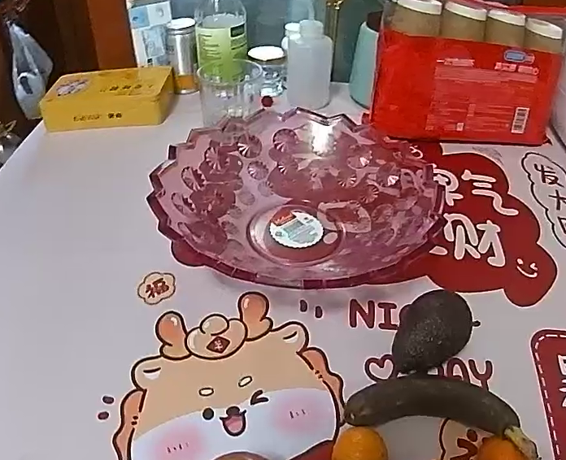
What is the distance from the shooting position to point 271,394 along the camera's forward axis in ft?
1.225

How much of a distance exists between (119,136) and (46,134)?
0.124 metres

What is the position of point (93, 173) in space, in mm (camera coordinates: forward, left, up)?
(590, 231, 77)

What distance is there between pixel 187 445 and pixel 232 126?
13.69 inches

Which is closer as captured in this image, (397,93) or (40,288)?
(40,288)

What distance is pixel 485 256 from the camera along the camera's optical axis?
0.504m

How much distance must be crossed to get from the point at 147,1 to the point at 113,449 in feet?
2.140

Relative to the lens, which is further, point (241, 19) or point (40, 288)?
point (241, 19)

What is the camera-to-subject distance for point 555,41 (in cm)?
59.3

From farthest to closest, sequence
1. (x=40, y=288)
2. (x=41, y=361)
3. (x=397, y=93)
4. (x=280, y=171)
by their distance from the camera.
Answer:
(x=397, y=93)
(x=280, y=171)
(x=40, y=288)
(x=41, y=361)

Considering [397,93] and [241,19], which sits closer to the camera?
[397,93]

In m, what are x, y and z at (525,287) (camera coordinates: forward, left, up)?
(0.475, -0.252, -0.049)

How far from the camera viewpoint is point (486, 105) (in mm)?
634

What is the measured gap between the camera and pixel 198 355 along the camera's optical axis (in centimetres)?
39.8

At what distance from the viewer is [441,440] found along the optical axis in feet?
1.140

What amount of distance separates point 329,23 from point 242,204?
0.407 m

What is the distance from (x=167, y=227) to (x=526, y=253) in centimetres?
38.2

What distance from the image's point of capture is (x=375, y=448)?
308 millimetres

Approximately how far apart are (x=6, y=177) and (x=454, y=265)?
1.828 feet

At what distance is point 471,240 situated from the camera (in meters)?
0.521

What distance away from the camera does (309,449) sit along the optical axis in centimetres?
34.0

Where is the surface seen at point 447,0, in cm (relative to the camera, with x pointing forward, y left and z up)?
(56.6, -20.8, 29.9)

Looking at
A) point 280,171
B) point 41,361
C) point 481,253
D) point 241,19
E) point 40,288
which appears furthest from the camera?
point 241,19
